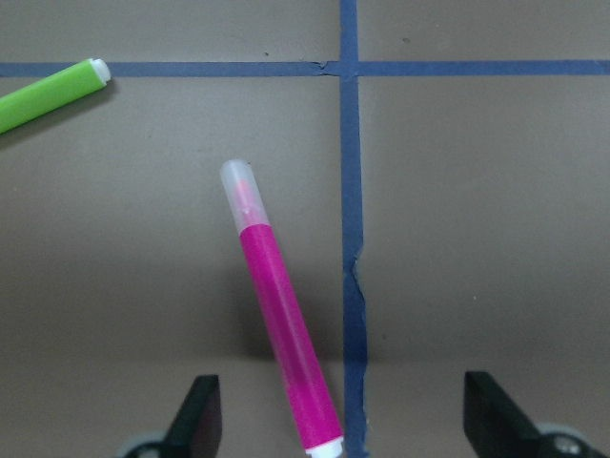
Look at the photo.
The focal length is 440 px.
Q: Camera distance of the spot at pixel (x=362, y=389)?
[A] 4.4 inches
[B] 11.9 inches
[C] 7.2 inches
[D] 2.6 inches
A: C
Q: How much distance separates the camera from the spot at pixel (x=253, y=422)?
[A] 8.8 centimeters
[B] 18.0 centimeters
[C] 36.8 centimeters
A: B
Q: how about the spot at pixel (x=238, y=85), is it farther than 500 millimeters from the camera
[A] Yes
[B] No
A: B
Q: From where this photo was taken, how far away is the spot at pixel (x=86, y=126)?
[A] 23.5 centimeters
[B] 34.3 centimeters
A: A
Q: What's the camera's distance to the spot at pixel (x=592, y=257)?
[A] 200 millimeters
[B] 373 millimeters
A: A
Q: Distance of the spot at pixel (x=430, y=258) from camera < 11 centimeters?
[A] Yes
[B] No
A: B
